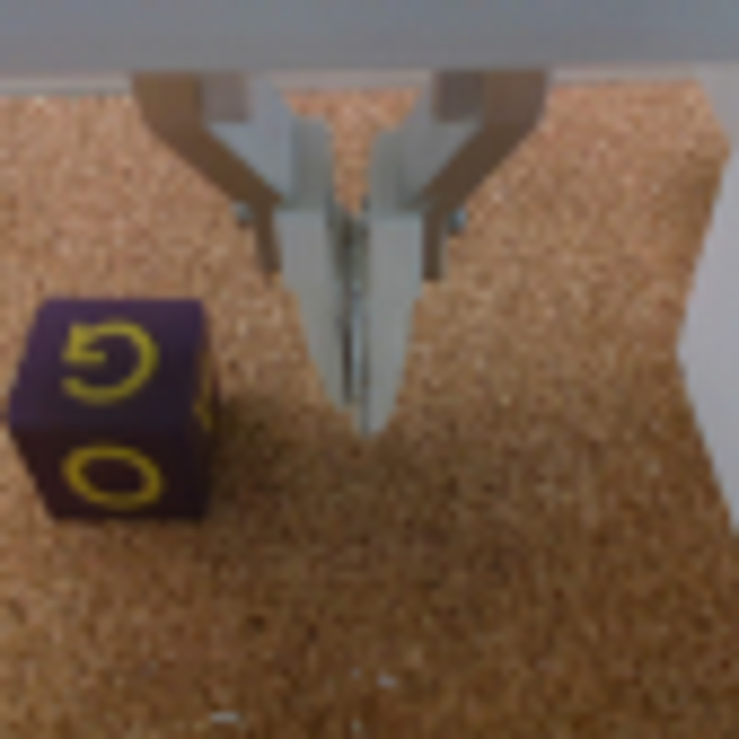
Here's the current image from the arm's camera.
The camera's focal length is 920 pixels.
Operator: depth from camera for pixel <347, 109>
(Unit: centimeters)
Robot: Roughly 29.8 centimeters.
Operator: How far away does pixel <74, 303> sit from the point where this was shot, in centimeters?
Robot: Somewhere near 19.6 centimeters.
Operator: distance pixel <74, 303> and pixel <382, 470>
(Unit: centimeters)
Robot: Around 7.6 centimeters, point to point.
